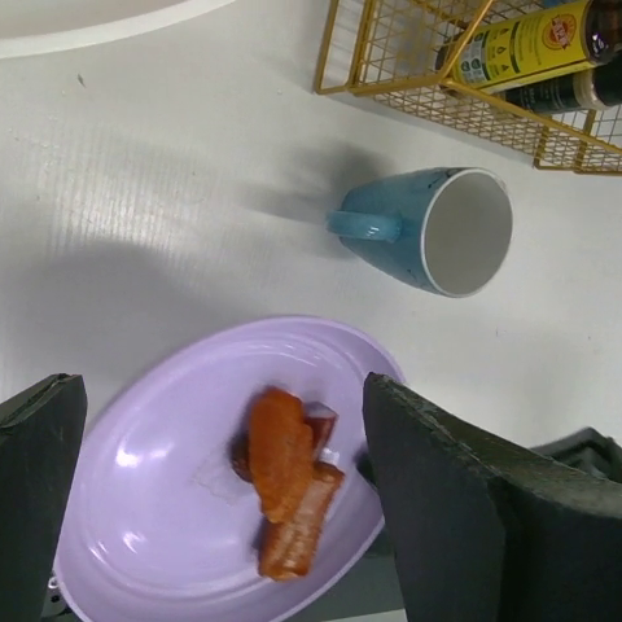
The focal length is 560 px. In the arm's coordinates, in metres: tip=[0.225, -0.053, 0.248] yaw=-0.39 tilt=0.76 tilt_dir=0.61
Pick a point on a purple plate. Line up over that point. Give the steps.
Purple plate: at (157, 556)
Going straight down, the gripper lands at: (59, 263)
Offset right in the picture: about 0.015 m
Offset up in the picture: about -0.131 m
Picture right, in the arm's axes = (cos(yaw), sin(yaw)) = (cos(-0.39), sin(-0.39)) = (0.925, -0.380)
Picture up, in the arm's axes = (-sin(yaw), cos(yaw)) = (0.380, 0.925)
Move = offset right * picture right + offset up * picture up = 0.015 * (0.925, -0.380) + (-0.131) * (0.380, 0.925) = (-0.036, -0.127) m
Goal = tip + move = (0.225, -0.053) + (-0.036, -0.127) = (0.189, -0.180) m
Distance to move = sqrt((-0.036)^2 + (-0.127)^2) = 0.132 m
Already lined up (within 0.02 m)? 0.132 >= 0.02, so no
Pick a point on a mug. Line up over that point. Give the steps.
Mug: at (424, 220)
Going straight down, the gripper lands at: (59, 263)
Offset right in the picture: about 0.193 m
Offset up in the picture: about 0.026 m
Picture right, in the arm's axes = (cos(yaw), sin(yaw)) = (cos(-0.39), sin(-0.39)) = (0.925, -0.380)
Picture up, in the arm's axes = (-sin(yaw), cos(yaw)) = (0.380, 0.925)
Move = offset right * picture right + offset up * picture up = 0.193 * (0.925, -0.380) + 0.026 * (0.380, 0.925) = (0.188, -0.049) m
Goal = tip + move = (0.225, -0.053) + (0.188, -0.049) = (0.413, -0.102) m
Distance to move = sqrt(0.188^2 + (-0.049)^2) = 0.194 m
Already lined up (within 0.02 m)? 0.194 >= 0.02, so no
